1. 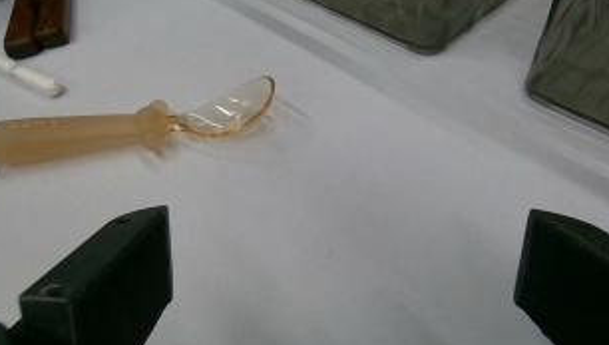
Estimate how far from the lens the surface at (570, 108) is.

6.8 inches.

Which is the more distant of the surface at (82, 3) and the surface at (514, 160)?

The surface at (82, 3).

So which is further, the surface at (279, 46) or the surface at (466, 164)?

The surface at (279, 46).

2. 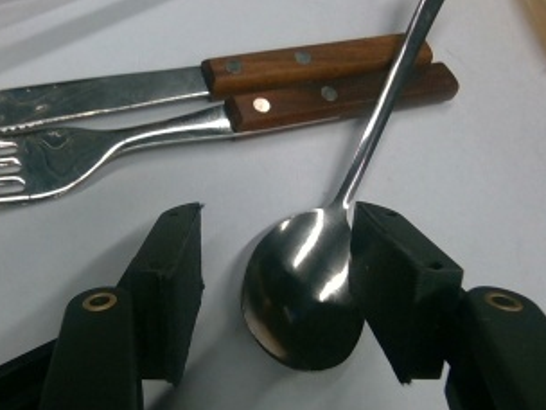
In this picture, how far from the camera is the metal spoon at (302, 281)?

3.8 inches.

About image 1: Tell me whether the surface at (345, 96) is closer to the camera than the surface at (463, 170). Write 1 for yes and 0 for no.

0

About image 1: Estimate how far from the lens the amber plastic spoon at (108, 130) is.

7.2 inches.

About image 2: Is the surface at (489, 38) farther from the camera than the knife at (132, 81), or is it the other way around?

The surface at (489, 38).

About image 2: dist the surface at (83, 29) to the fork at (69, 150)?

2.1 inches.

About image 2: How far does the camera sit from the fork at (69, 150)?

4.3 inches.

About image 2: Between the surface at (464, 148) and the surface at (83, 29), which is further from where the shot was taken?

The surface at (464, 148).

